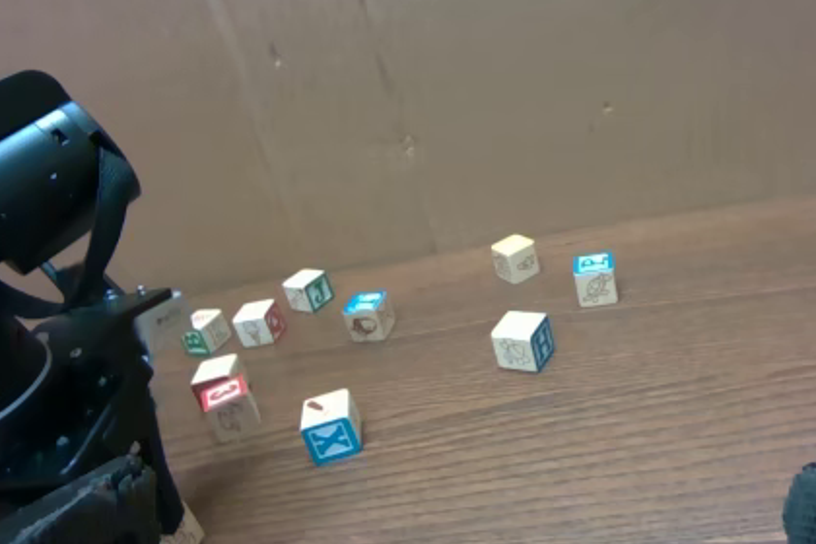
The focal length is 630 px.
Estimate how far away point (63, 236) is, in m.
0.258
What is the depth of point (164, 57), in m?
0.606
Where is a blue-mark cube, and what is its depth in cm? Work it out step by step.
Pixel: (329, 410)
Edge pixels: (320, 395), (341, 458)
Size in pixels = sqrt((341 - 320)**2 + (458 - 395)**2) = 66 px
Physical size ~ 4.2 cm
Depth = focal length * physical size / size in pixels = 630 * 4.2 / 66 = 40.1 cm
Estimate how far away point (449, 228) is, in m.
0.648
